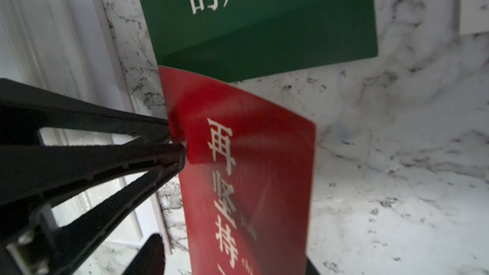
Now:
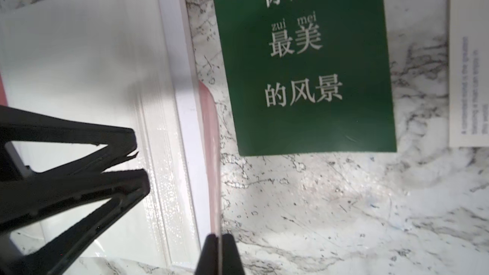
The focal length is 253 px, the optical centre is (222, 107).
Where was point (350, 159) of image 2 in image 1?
[311, 78]
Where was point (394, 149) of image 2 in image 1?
[375, 54]
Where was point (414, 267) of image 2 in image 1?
[402, 220]
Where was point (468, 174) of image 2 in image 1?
[485, 78]
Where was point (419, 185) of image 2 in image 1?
[411, 104]
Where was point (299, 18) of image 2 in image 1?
out of view
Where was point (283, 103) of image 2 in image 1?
[213, 5]
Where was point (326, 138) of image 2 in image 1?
[277, 50]
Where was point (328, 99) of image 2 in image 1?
out of view
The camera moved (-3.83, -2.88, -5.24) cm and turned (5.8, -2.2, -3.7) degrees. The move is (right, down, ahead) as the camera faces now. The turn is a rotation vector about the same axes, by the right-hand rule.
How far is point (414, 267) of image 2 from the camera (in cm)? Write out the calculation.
In image 1: (402, 220)
Lens distortion: small, but non-square pixels can throw off triangulation
Depth by eye ≈ 15.8 cm
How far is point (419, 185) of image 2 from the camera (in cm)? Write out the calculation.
In image 1: (411, 104)
Lens distortion: small, but non-square pixels can throw off triangulation
Depth by eye ≈ 14.8 cm
